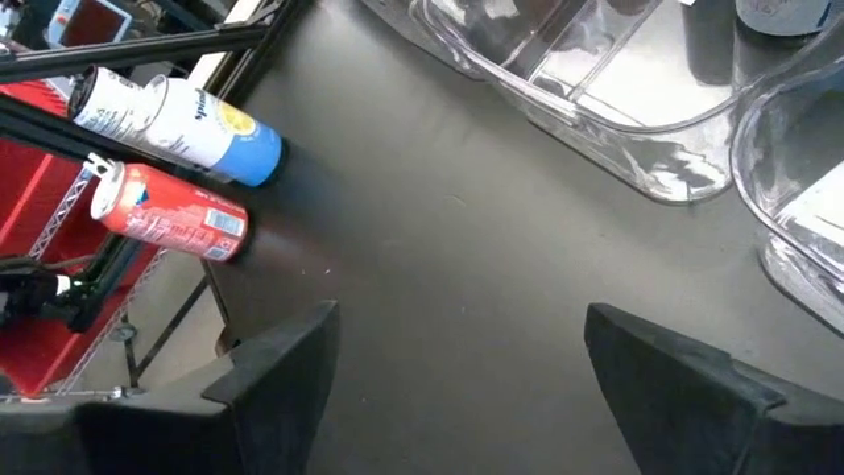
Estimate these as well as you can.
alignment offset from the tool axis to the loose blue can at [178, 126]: 22.4 cm left and 2.1 cm up
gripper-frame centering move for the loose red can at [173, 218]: 23.7 cm left and 5.9 cm down
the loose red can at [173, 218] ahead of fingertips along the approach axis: 27.0 cm
